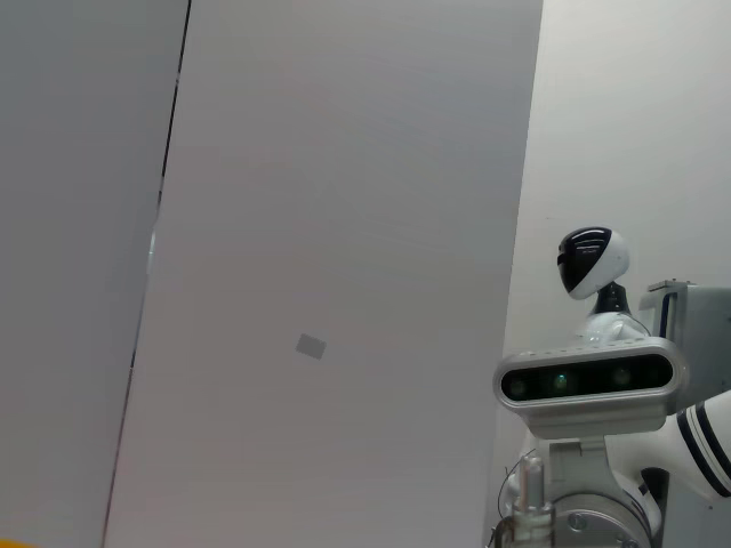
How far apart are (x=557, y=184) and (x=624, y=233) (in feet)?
1.018

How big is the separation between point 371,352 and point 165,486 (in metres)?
0.269

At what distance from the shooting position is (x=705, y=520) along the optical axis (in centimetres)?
178.9

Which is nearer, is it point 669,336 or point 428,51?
point 428,51

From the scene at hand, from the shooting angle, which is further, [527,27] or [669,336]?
[669,336]

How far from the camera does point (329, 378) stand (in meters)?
0.754

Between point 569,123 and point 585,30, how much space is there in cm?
40.0

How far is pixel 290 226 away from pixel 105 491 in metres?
0.354

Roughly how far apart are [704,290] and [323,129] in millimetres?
1415

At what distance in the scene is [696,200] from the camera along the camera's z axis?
2638 millimetres

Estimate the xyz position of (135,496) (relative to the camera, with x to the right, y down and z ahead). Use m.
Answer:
(-0.243, 0.239, 0.767)

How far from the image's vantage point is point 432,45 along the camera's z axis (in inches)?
30.55

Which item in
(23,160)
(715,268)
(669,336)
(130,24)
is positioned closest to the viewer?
(23,160)

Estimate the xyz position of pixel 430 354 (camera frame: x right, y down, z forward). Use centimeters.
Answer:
(7.7, 8.3, 74.3)

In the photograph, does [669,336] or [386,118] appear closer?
[386,118]

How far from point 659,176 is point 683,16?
2.170 feet

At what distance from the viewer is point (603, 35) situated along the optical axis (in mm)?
2789

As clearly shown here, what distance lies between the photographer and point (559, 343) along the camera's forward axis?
8.576ft

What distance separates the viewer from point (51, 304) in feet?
2.089

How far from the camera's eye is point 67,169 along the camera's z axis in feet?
2.089

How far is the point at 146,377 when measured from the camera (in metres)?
0.779

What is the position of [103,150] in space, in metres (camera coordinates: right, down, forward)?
(-0.249, -0.125, 0.688)

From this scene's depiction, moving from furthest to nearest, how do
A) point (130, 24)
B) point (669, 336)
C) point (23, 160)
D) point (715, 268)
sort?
point (715, 268) → point (669, 336) → point (130, 24) → point (23, 160)
